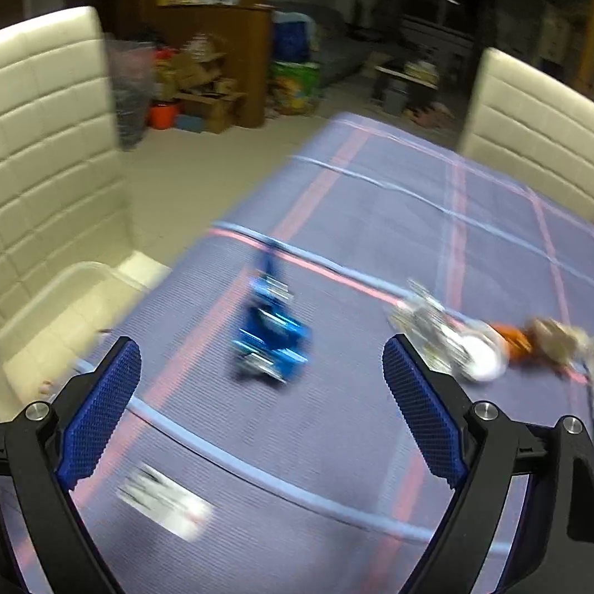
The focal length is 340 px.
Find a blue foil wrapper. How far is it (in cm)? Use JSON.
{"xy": [271, 336], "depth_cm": 20.0}
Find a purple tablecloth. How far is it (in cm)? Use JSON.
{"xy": [374, 241], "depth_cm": 30.8}
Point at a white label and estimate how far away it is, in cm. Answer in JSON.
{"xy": [165, 503], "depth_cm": 14.1}
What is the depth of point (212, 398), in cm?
19.1
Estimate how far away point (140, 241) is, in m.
1.427
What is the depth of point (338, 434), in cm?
17.8
